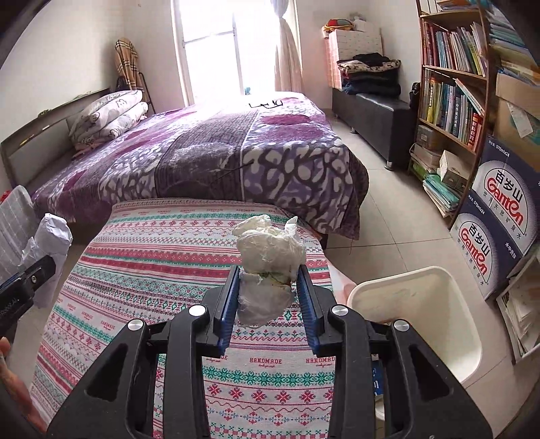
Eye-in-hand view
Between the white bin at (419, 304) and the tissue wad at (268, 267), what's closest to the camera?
tissue wad
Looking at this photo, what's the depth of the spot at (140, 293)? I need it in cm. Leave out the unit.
29.8
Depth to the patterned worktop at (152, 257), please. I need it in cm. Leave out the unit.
35.1
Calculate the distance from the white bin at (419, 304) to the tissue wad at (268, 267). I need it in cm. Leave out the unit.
40.3
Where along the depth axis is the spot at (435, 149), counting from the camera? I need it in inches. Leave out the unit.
29.7
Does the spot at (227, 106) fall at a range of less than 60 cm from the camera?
No
